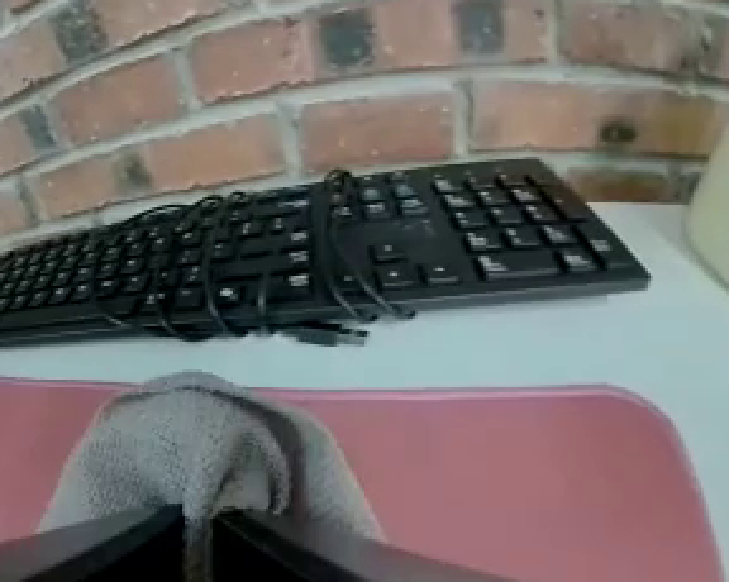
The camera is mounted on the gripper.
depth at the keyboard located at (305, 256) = 18.7cm
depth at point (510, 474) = 12.5cm
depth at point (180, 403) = 10.6cm
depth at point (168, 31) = 20.5cm
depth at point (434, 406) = 14.7cm
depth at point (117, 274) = 19.2cm
